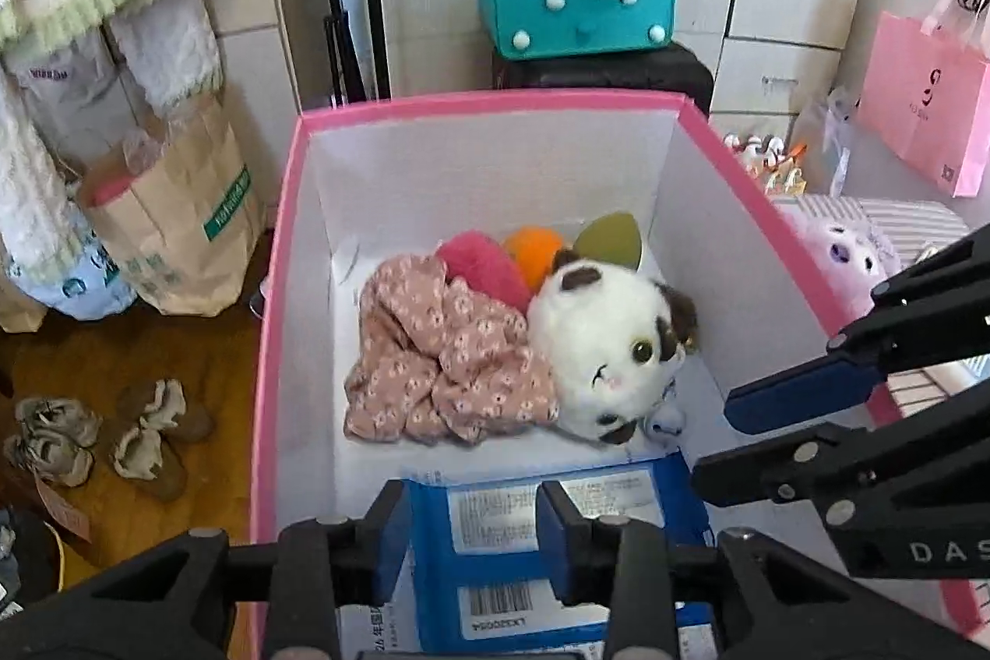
Check whether the white plush @ column 613, row 333 measures more than 0.05m from side to side.
=> yes
The white plush @ column 613, row 333 or the black suitcase: which one is nearer the camera?
=> When the white plush @ column 613, row 333 and the black suitcase are compared by distance to the camera, the closer is the white plush.
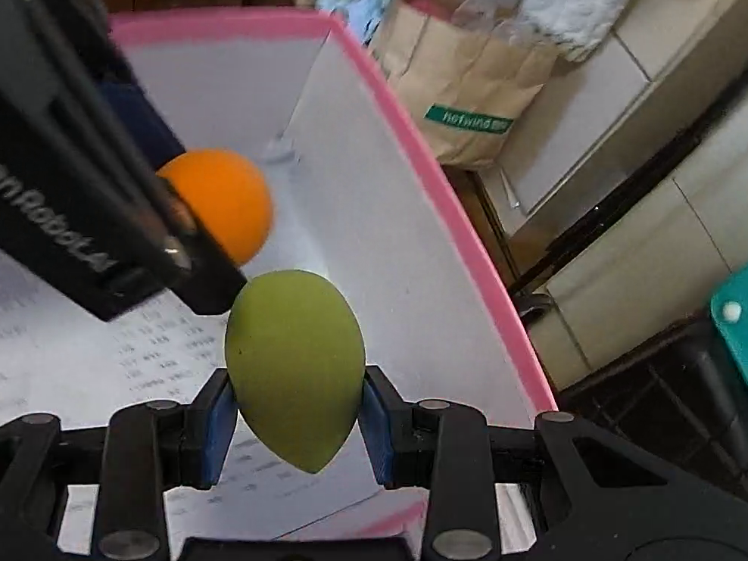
Check whether the green egg-shaped sponge measures more than 0.01m from side to side.
=> yes
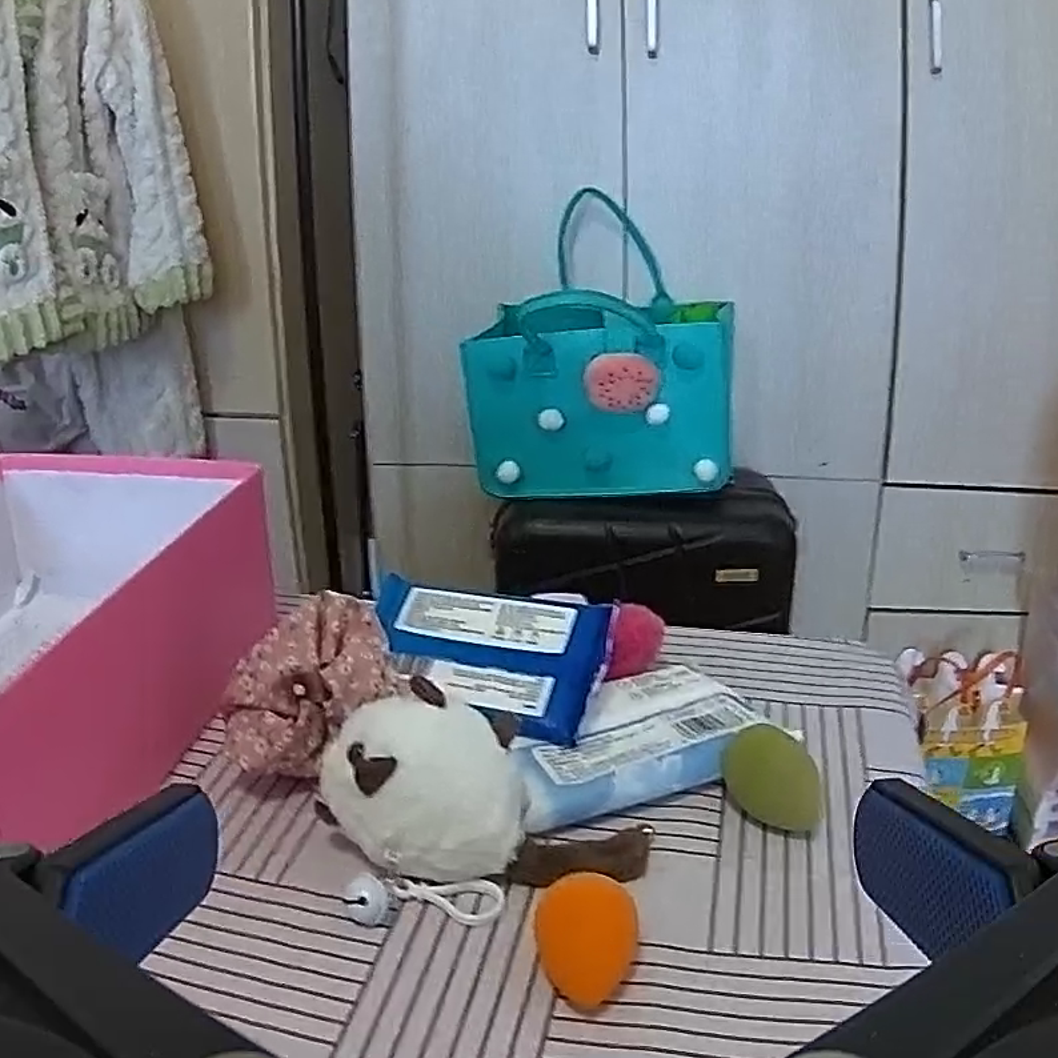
Check whether the white plush toy measures more than 0.049m from side to side.
=> yes
